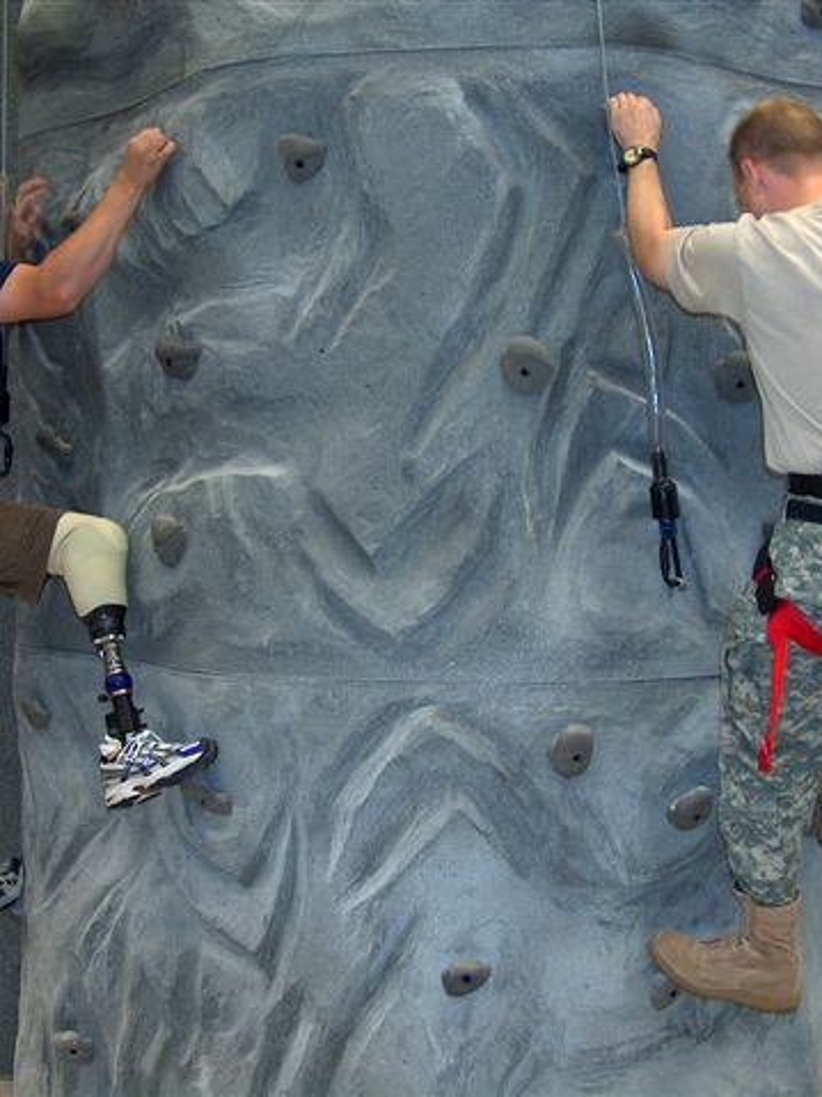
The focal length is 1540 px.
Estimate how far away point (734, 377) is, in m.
2.633
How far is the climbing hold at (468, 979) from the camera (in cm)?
252.7
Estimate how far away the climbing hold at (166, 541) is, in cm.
273.2
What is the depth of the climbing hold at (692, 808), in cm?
258.6
